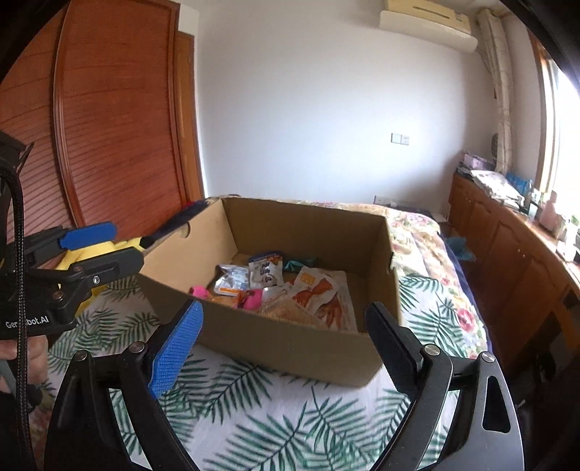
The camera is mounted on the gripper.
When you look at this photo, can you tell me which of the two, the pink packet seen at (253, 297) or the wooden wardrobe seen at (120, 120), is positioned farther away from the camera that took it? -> The wooden wardrobe.
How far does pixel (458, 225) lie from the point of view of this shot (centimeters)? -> About 147.9 cm.
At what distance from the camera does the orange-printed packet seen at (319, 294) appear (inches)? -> About 13.1 in.
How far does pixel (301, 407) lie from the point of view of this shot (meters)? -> About 0.204 m.
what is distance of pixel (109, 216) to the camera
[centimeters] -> About 74.2 cm.
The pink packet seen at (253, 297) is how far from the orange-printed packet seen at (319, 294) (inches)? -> About 3.9 in.
